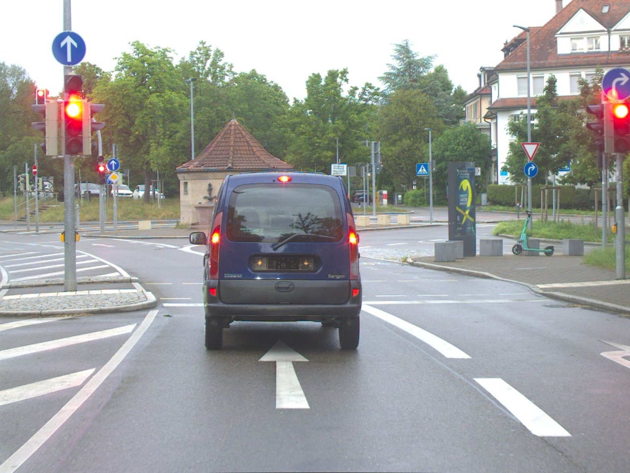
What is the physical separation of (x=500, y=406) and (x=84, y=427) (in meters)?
3.20

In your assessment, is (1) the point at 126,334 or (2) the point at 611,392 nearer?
(2) the point at 611,392

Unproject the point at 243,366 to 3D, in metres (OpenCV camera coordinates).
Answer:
(-0.69, 1.24, 12.91)

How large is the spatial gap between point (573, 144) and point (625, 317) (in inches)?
1576

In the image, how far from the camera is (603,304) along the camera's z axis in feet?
64.2

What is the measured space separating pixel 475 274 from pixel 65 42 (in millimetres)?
10420

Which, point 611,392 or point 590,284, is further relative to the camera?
point 590,284

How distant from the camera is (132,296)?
20483 mm

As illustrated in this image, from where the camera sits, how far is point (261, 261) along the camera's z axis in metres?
13.2

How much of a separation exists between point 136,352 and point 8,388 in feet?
8.77

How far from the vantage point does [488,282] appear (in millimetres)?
25536

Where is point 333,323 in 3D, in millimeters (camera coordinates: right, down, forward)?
(190, 877, 13706)

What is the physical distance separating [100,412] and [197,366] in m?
3.19

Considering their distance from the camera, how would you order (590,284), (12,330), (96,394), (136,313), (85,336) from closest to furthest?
(96,394)
(85,336)
(12,330)
(136,313)
(590,284)

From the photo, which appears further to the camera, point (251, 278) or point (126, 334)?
point (126, 334)

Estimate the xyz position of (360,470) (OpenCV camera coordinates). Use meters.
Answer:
(0.27, 1.35, 7.88)

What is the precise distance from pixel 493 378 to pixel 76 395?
12.3ft

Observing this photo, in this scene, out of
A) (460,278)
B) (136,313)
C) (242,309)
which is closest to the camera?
(242,309)

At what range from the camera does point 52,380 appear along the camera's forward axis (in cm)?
1197

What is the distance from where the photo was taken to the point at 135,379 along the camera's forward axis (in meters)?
11.8

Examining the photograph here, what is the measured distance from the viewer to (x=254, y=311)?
43.8 ft

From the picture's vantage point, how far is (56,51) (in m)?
22.6

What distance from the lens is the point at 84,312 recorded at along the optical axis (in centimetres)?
1841
